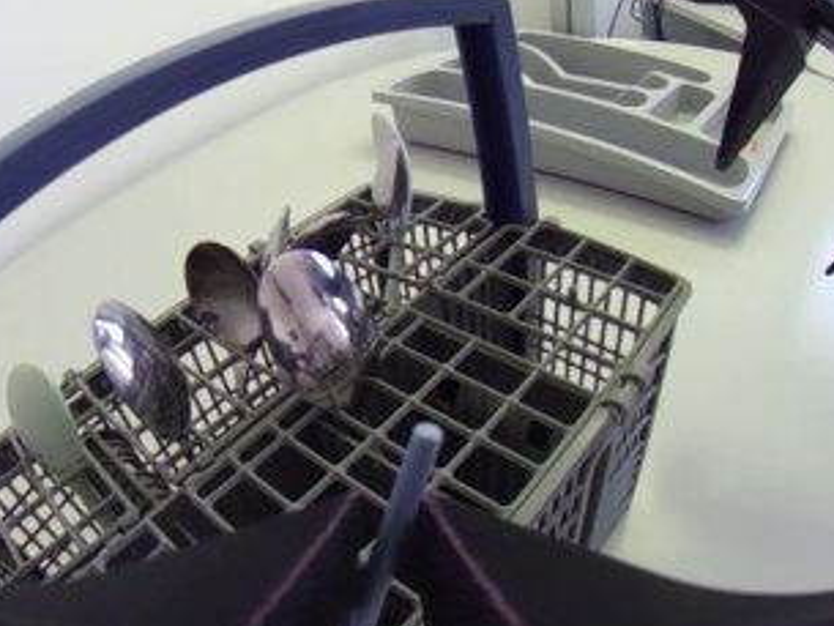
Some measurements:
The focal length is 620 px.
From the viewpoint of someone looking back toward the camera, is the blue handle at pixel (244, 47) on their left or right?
Right
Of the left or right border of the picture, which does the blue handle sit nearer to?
Left
